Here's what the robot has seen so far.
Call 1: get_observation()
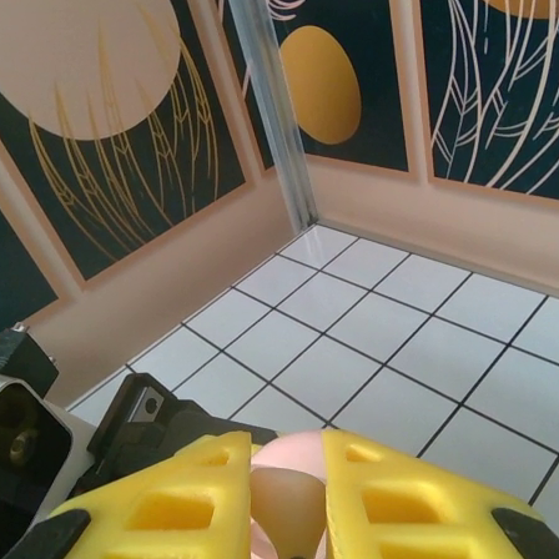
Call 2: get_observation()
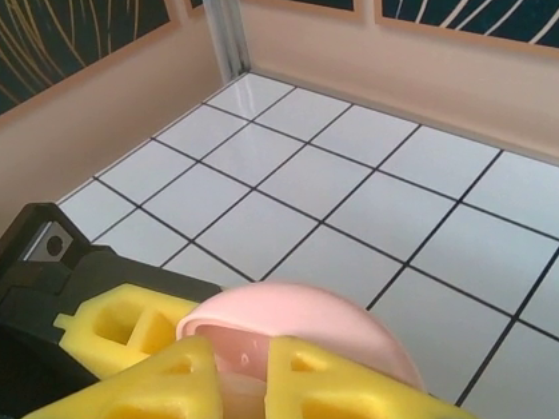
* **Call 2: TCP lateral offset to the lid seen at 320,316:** Right by 0.5 in
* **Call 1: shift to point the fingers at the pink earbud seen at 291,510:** Right by 0.0 in and down by 0.3 in
